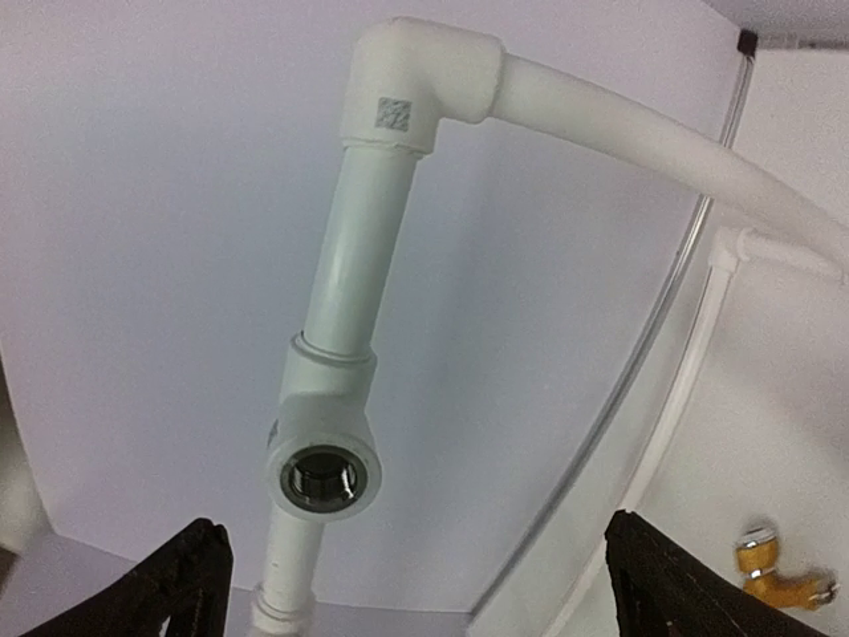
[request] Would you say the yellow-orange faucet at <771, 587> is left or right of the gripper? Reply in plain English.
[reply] Relative to my fingers, the yellow-orange faucet at <771, 587> is on my right.
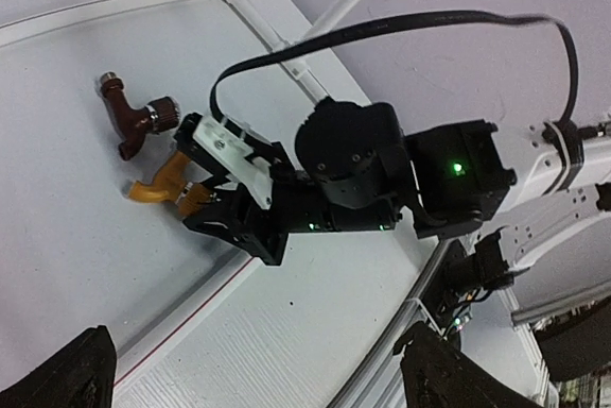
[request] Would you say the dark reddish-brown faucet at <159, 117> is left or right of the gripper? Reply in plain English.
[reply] Relative to my fingers, the dark reddish-brown faucet at <159, 117> is on my left.
